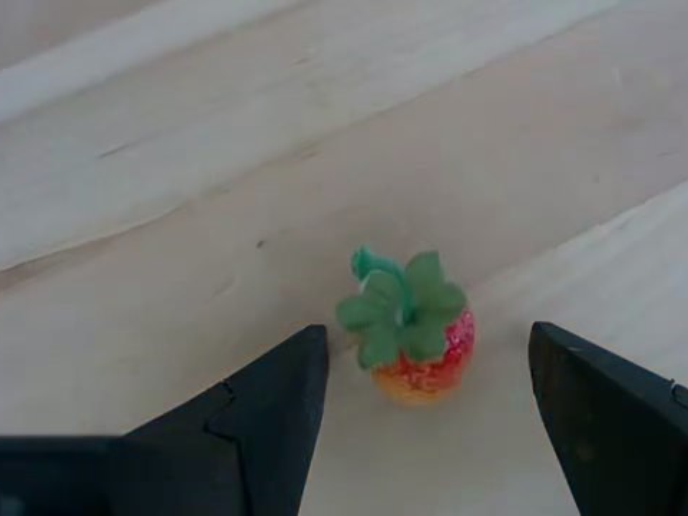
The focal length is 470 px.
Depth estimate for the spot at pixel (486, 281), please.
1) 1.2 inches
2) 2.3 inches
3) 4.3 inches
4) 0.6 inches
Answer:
3) 4.3 inches
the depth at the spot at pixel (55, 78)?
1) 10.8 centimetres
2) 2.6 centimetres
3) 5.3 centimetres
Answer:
1) 10.8 centimetres
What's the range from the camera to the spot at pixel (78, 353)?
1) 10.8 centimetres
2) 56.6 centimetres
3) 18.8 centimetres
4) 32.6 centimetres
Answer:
1) 10.8 centimetres
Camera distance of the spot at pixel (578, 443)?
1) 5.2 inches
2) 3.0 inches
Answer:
2) 3.0 inches
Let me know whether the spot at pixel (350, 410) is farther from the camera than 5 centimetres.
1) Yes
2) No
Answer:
1) Yes
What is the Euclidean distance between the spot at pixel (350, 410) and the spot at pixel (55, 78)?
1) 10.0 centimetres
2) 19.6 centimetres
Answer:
1) 10.0 centimetres
